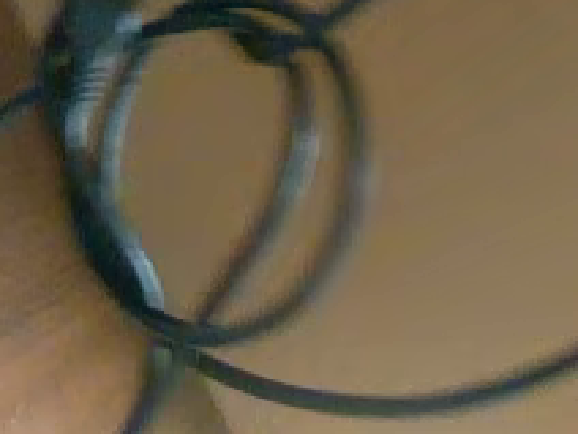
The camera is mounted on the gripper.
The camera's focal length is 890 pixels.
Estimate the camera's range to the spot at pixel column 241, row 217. ~39.1 inches
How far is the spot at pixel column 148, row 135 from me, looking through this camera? ~39.7 inches
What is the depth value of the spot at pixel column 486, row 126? ~34.2 inches
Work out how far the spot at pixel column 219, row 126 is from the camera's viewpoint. ~38.4 inches
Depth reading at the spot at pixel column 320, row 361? ~39.3 inches
